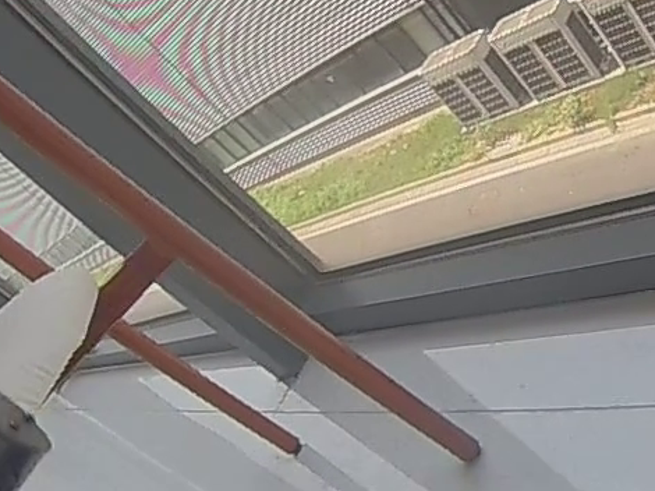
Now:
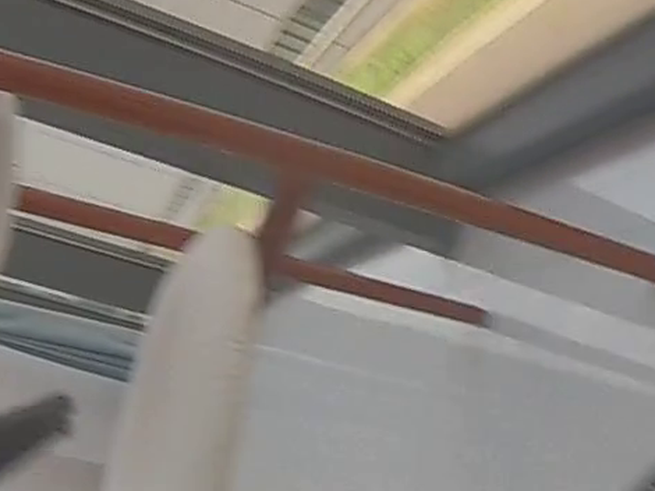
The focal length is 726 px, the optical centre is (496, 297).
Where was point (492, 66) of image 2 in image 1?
[397, 226]
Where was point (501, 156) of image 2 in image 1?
[366, 307]
